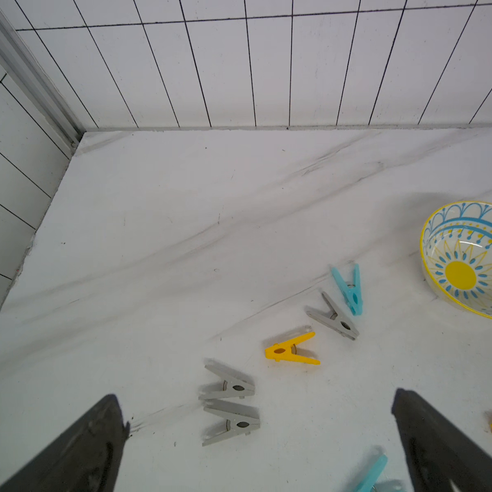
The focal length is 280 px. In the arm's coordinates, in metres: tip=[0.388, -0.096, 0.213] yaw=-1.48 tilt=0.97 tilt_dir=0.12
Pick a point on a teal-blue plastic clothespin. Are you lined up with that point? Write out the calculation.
Teal-blue plastic clothespin: pixel (351, 292)
Spot straight below the gripper: (260, 405)
Gap right in the picture ≈ 0.104 m
Gap up in the picture ≈ 0.102 m
Picture right, in the arm's axes = (cos(yaw), sin(yaw)) = (cos(-1.48), sin(-1.48)) = (0.091, -0.996)
Picture up, in the arm's axes = (-sin(yaw), cos(yaw)) = (0.996, 0.091)
Move = gap right · picture right + gap up · picture up = 0.104 · (0.091, -0.996) + 0.102 · (0.996, 0.091) = (0.111, -0.094) m
Goal = tip + move = (0.388, -0.096) + (0.111, -0.094) = (0.499, -0.190) m
Distance to move = √(0.111² + (-0.094)²) = 0.145 m
Lined up (within 0.02 m)? 0.145 ≥ 0.02, so no
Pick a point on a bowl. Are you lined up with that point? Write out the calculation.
Bowl: pixel (490, 260)
Spot straight below the gripper: (260, 405)
Gap right in the picture ≈ 0.257 m
Gap up in the picture ≈ 0.129 m
Picture right, in the arm's axes = (cos(yaw), sin(yaw)) = (cos(-1.48), sin(-1.48)) = (0.091, -0.996)
Picture up, in the arm's axes = (-sin(yaw), cos(yaw)) = (0.996, 0.091)
Move = gap right · picture right + gap up · picture up = 0.257 · (0.091, -0.996) + 0.129 · (0.996, 0.091) = (0.152, -0.244) m
Goal = tip + move = (0.388, -0.096) + (0.152, -0.244) = (0.540, -0.340) m
Distance to move = √(0.152² + (-0.244)²) = 0.287 m
Lined up (within 0.02 m)? 0.287 ≥ 0.02, so no
